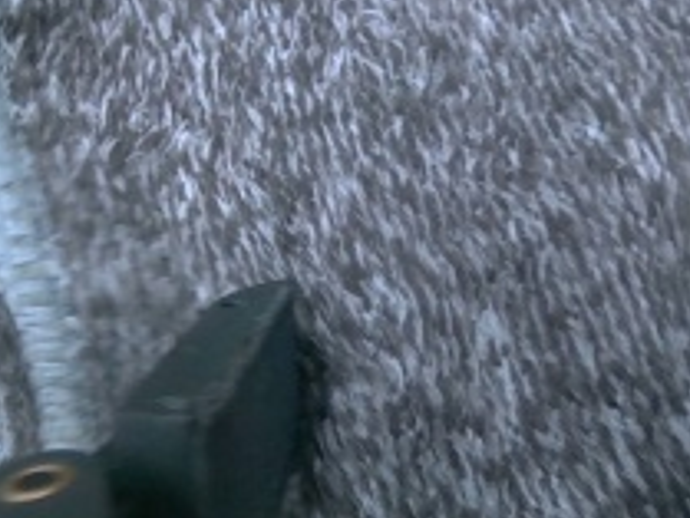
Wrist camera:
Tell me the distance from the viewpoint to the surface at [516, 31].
114 mm.

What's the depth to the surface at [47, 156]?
105 mm.

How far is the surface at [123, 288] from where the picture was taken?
94 mm.

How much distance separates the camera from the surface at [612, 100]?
107 mm.

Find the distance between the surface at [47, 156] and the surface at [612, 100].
82 mm.

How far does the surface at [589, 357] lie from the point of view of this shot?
81 mm.

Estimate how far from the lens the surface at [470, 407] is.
90 mm.

